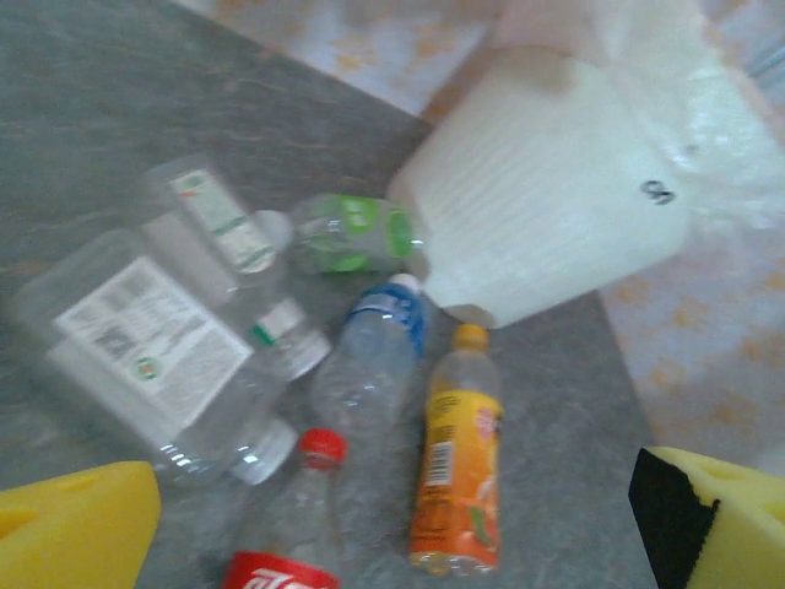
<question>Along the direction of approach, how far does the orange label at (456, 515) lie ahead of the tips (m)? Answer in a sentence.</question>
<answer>Along the gripper's pointing direction, the orange label at (456, 515) lies ahead of the fingertips by 0.163 meters.</answer>
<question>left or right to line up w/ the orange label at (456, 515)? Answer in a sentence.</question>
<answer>To grasp the orange label at (456, 515), the jaws have to slide right.</answer>
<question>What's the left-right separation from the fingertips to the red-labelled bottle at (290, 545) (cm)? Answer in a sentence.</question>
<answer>The horizontal offset in the image from the tool tip to the red-labelled bottle at (290, 545) is 5.5 centimeters left.</answer>
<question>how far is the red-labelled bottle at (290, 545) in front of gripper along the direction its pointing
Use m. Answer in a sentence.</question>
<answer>Depth-wise, along the approach, the red-labelled bottle at (290, 545) lies in front of the fingers by 0.106 meters.</answer>
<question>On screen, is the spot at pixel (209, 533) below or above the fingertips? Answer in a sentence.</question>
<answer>In the photo, the spot at pixel (209, 533) is below the fingertips.</answer>
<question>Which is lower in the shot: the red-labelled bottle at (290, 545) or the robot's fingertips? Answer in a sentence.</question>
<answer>In the shot, the red-labelled bottle at (290, 545) appears lower than the robot's fingertips.</answer>
